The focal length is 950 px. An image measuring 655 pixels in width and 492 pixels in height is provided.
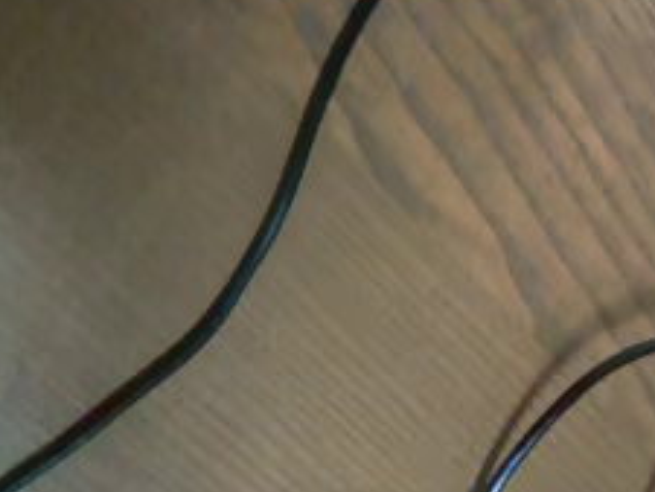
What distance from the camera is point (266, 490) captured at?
11.13 inches

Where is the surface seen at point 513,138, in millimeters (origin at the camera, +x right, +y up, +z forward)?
(56, 33, 296)

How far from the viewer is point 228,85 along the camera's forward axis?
252 mm

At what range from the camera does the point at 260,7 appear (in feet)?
0.82

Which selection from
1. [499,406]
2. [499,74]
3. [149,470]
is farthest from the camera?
[499,406]

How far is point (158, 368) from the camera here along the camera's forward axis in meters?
0.26

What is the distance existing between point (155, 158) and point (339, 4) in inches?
2.61

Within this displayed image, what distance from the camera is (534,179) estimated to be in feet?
0.99

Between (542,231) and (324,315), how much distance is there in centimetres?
7.9

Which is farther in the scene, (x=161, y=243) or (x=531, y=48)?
(x=531, y=48)

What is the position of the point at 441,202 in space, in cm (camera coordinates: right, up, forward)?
(3.3, 1.3, 28.9)

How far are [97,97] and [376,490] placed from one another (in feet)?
0.49

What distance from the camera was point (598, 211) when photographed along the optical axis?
12.43 inches

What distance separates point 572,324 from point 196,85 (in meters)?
0.15

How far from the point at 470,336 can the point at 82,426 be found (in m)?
0.12

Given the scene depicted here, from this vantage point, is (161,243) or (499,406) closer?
(161,243)

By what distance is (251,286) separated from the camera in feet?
0.88

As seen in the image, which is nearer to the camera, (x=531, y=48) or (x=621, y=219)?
(x=531, y=48)

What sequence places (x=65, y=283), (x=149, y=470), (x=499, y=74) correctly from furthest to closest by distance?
(x=499, y=74) > (x=149, y=470) > (x=65, y=283)

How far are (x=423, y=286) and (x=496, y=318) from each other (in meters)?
0.03

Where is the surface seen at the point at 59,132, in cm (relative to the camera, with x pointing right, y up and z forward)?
(-6.8, 2.9, 23.4)

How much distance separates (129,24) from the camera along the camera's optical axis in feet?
0.78

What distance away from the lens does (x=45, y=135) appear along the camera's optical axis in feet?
0.76
